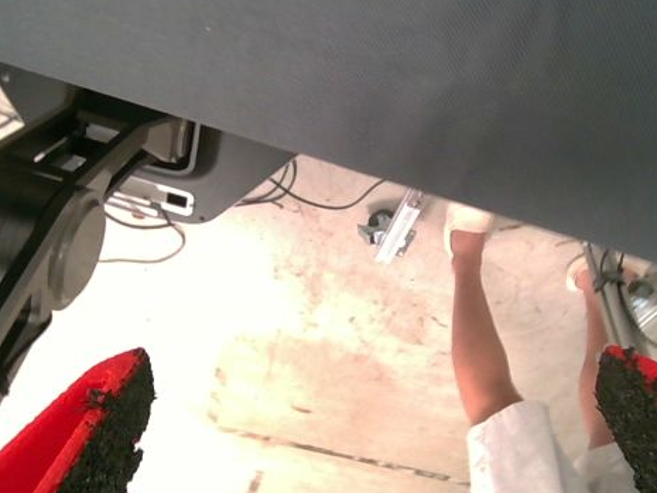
With pixel 126,153 set to zero depth, pixel 509,414 sits at 15.9 centimetres.
The distance from the camera to pixel 633,221 is 22.3 centimetres.
The camera is separated from pixel 161,252 by 172.8 centimetres.
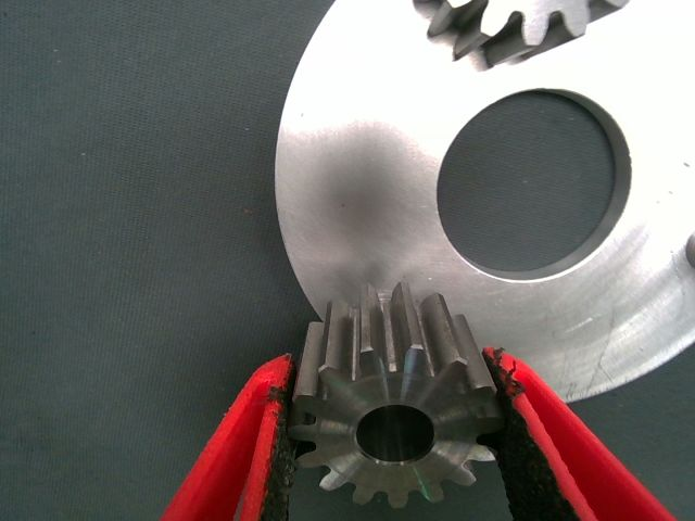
With pixel 494,116 set to zero depth, pixel 86,392 sits at 3.5 centimetres.
The distance from the camera to pixel 581,442 is 6.5 centimetres.
The camera is separated from pixel 211,161 by 11.7 centimetres.
